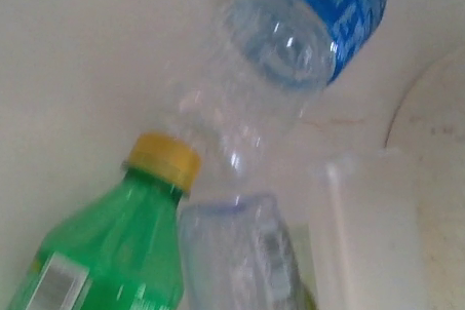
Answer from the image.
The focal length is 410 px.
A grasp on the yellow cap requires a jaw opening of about 0.7 in.
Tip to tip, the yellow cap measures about 1.1 in.
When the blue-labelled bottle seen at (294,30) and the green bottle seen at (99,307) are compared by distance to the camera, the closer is the green bottle.
